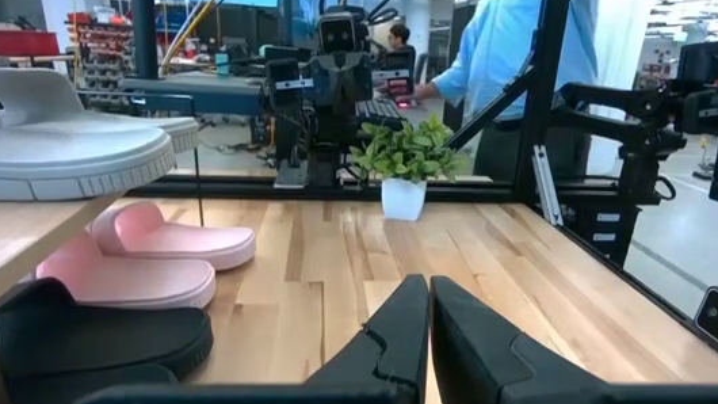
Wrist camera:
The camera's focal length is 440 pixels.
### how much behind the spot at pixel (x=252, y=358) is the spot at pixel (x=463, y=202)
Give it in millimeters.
approximately 403 mm

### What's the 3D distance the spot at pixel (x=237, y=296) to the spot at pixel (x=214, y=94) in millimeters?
approximately 750 mm

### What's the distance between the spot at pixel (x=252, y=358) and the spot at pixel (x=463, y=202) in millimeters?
approximately 508 mm

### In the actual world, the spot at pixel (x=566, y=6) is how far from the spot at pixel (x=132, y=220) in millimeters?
approximately 718 mm

